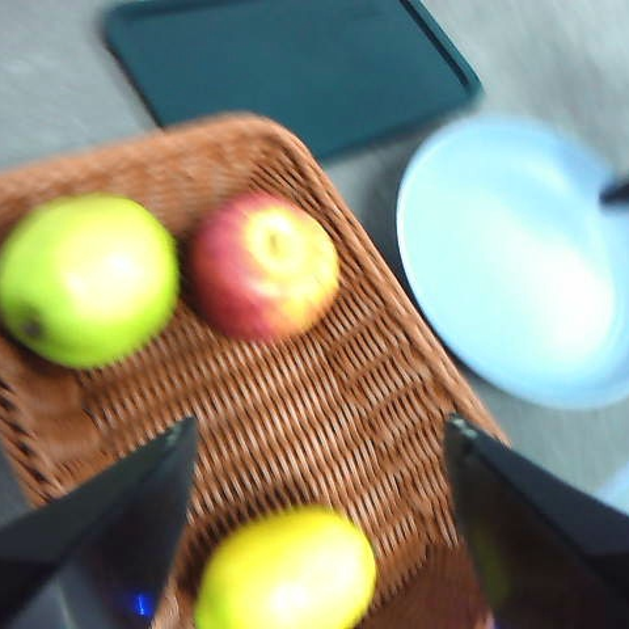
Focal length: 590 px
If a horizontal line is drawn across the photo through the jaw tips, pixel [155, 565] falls below it.
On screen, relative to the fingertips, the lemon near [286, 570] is lower.
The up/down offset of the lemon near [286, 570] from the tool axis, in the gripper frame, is 112 millimeters down.
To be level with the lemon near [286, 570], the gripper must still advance 87 millimeters.
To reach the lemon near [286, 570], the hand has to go left.
